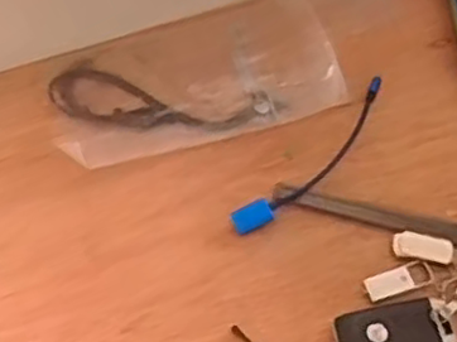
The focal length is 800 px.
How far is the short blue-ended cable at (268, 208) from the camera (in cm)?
55.9
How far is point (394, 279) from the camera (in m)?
0.510
